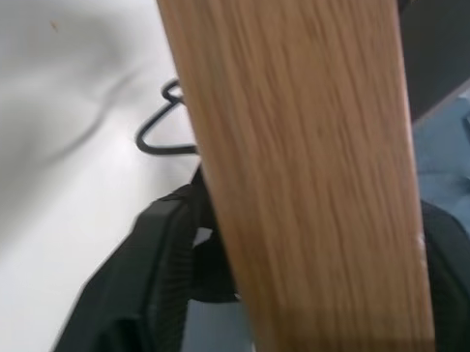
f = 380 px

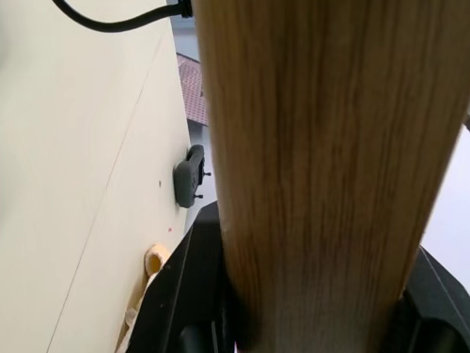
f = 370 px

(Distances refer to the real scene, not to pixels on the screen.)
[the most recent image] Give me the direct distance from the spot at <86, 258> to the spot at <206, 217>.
28.5cm.
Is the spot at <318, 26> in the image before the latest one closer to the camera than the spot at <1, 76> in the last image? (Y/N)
Y.
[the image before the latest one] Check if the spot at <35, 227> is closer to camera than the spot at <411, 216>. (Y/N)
N.
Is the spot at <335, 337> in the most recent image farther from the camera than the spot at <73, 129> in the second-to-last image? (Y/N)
N.
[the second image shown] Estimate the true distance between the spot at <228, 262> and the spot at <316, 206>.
1.9cm.
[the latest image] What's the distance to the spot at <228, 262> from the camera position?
6.2cm.
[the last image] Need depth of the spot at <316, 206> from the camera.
5.2cm.
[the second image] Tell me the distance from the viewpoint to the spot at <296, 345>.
6.8cm.
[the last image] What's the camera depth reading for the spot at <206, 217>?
7.9cm.
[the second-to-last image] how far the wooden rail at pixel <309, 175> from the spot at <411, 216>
1.9cm.
